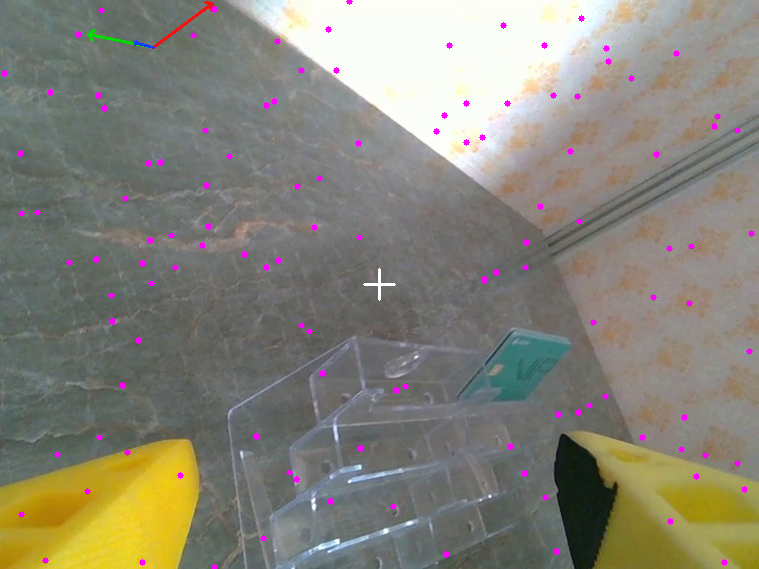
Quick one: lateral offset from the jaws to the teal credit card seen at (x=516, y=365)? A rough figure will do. Right: 8 cm
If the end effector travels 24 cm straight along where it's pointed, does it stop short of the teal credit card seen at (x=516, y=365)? Nope
